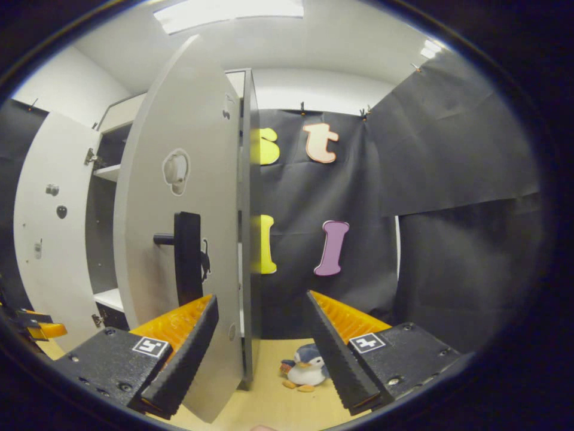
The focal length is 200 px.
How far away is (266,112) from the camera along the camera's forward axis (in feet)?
3.12

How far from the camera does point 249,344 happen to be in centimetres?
32.7

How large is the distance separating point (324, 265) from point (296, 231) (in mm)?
229

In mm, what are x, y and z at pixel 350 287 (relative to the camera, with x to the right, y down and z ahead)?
(332, 399, 859)

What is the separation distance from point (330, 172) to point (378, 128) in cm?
40.7

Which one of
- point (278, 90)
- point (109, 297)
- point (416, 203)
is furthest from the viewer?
point (278, 90)

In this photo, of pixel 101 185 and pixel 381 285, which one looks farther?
pixel 381 285

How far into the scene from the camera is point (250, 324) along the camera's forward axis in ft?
1.08

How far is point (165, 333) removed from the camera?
71mm

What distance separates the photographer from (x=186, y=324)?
0.09 meters

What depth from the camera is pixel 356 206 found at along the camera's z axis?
88.7 centimetres

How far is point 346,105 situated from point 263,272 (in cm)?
126.9

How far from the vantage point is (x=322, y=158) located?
91.9cm

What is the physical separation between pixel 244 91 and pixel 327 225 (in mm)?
704

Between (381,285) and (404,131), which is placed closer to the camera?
(404,131)

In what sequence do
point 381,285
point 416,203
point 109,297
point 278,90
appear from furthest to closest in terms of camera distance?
point 278,90 → point 381,285 → point 416,203 → point 109,297

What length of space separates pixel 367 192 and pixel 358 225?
193 mm

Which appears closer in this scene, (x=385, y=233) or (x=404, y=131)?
(x=404, y=131)

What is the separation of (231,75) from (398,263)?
1.14 m

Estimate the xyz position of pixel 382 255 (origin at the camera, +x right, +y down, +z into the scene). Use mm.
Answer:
(488, 218, 849)

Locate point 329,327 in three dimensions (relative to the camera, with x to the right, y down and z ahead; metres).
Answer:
(0.028, 0.073, 0.092)

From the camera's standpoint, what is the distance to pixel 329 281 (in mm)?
867

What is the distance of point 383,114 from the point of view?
77.4cm
